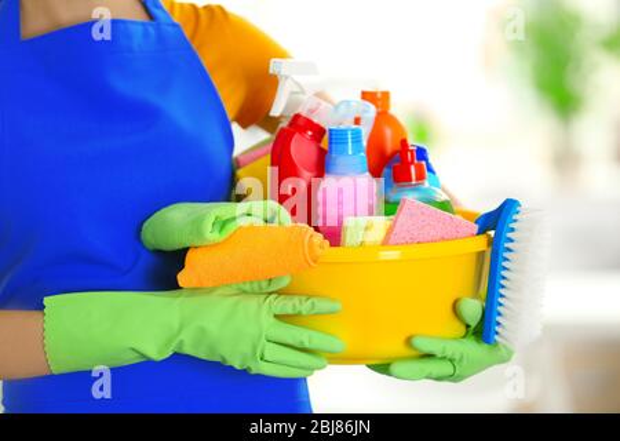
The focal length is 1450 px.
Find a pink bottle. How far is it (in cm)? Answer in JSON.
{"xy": [345, 183], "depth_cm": 151.4}
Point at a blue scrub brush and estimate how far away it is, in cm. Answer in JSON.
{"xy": [514, 274], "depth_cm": 150.8}
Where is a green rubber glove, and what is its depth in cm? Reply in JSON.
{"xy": [188, 328], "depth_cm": 148.7}
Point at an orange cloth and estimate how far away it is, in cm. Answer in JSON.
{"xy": [252, 257], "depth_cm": 142.2}
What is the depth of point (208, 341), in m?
1.490
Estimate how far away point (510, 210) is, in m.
1.500
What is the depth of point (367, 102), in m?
1.656
